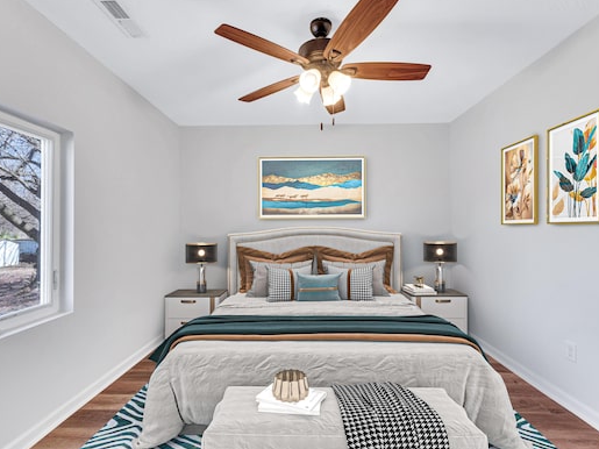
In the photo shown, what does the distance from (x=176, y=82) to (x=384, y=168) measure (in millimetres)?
2569

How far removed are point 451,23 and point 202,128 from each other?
322cm

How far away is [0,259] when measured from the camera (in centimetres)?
231

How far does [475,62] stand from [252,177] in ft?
8.88

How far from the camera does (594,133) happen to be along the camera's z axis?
247 cm

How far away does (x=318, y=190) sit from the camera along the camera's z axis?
15.9ft

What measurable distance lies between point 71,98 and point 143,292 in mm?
1921

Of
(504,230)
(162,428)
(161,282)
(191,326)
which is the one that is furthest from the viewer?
(161,282)

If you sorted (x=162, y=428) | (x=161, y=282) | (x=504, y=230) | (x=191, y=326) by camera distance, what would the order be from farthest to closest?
1. (x=161, y=282)
2. (x=504, y=230)
3. (x=191, y=326)
4. (x=162, y=428)

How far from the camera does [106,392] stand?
10.1 ft

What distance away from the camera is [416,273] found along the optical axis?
4784mm

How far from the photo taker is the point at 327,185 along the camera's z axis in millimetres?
4837

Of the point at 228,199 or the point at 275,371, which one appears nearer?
the point at 275,371

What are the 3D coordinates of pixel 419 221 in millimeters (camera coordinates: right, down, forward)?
(1439, -36, 4815)

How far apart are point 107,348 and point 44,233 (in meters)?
1.12

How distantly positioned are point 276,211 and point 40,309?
2755 millimetres

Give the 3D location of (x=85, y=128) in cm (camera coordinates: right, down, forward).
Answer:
(-156, -70, 291)

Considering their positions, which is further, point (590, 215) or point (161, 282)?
point (161, 282)

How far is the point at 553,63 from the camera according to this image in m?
2.89

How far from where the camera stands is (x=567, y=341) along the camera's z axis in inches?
109

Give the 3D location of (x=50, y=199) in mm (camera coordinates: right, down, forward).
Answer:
(-1666, -168, 2676)

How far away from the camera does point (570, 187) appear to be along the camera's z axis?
2.73m

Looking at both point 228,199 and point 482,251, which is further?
point 228,199
